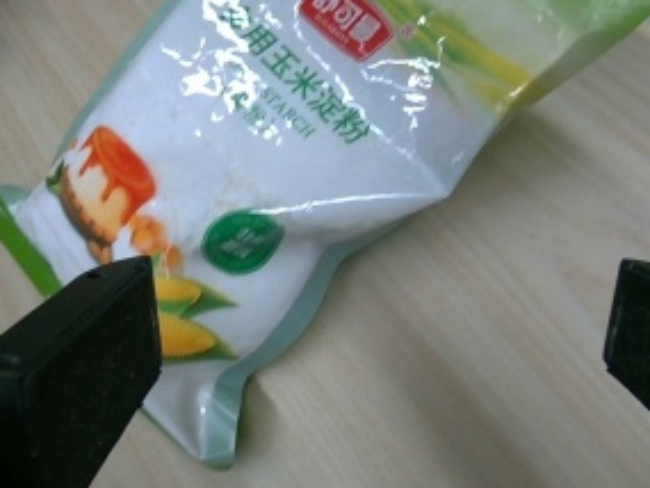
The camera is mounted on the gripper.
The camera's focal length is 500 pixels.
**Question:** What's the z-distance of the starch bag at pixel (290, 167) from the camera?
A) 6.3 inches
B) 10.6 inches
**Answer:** A

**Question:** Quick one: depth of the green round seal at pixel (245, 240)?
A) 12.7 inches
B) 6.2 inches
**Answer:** B

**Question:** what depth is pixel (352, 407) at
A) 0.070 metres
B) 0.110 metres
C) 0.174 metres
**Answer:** C

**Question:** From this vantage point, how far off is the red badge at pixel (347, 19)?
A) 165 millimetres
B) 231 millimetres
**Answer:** A

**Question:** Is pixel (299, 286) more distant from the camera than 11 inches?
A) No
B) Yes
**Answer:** A

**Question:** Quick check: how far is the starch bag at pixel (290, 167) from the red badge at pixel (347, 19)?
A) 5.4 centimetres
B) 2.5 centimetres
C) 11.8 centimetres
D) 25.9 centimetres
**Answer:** A

